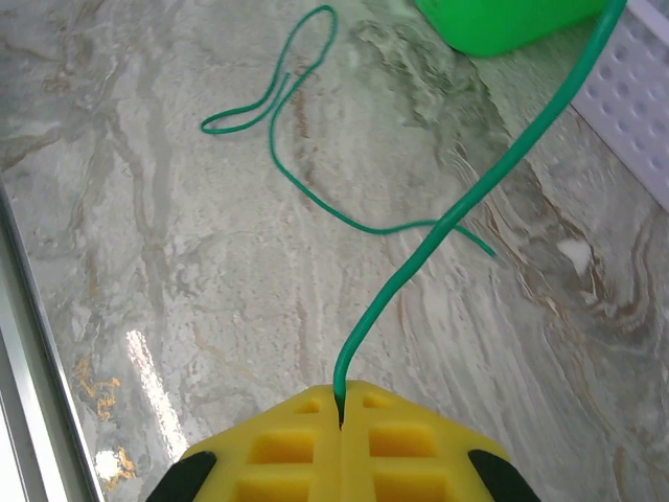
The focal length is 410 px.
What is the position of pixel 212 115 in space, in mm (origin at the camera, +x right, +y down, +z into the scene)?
(-83, -92, 275)

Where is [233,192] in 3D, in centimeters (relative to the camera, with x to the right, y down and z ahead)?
(-6.5, -3.7, 26.1)

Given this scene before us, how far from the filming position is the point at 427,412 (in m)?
0.076

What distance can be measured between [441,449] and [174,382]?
0.194 meters

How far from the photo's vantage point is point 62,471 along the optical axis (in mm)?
205

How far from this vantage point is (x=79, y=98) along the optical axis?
28.9 centimetres

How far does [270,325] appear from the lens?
0.231m

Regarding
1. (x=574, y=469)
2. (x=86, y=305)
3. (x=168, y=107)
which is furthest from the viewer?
(x=168, y=107)

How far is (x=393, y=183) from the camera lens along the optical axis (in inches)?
10.28

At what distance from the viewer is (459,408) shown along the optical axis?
0.214 metres

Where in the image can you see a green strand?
(273, 146)

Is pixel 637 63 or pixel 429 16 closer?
pixel 637 63

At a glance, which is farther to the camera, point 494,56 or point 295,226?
point 494,56

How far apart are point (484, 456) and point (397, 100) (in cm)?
26.1

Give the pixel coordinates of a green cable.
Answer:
(418, 263)

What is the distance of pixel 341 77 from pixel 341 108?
1.05 inches

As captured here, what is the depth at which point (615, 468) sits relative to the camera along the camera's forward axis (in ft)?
0.668

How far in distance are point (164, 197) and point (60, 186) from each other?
0.072 m

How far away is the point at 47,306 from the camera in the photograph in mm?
237
